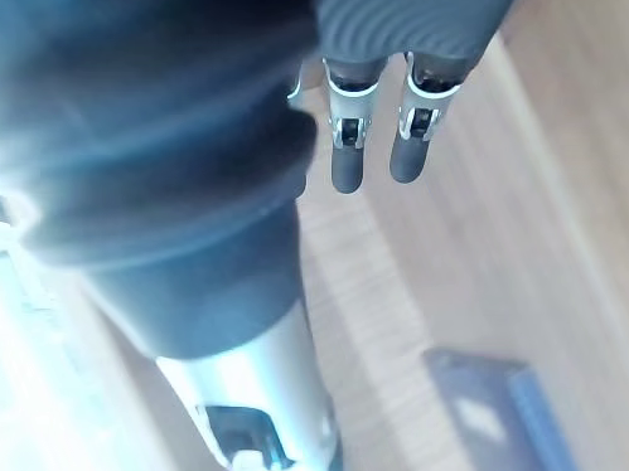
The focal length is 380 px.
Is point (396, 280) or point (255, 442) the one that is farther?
point (396, 280)

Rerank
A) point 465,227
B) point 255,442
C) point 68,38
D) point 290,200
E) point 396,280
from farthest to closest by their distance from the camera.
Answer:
1. point 396,280
2. point 465,227
3. point 255,442
4. point 290,200
5. point 68,38

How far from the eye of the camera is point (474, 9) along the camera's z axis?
6.5 centimetres

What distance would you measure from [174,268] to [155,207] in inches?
0.56

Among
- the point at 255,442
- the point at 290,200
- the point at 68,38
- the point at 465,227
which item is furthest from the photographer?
the point at 465,227

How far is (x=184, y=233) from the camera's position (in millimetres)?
64

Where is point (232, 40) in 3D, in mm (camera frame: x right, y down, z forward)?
(-12, -28, 58)

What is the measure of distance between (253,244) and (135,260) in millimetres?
21

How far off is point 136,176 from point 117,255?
1.5cm

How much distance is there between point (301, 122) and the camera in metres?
0.068

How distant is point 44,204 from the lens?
6.2cm

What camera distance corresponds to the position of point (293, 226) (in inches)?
2.88

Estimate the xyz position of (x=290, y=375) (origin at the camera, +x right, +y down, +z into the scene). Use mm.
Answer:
(-6, 34, 88)

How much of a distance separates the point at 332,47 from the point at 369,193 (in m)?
0.548

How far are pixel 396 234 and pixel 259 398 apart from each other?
512 mm

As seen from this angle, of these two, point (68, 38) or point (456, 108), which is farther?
point (456, 108)

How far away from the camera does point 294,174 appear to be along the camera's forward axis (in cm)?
6.6

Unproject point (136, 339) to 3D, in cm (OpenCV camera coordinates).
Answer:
(-3.9, 2.3, 8.1)

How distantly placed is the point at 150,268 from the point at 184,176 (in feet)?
0.068

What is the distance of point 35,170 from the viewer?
0.194 ft

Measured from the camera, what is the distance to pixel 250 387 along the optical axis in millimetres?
87

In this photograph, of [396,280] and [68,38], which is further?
[396,280]

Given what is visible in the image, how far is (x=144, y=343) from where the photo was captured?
80 mm
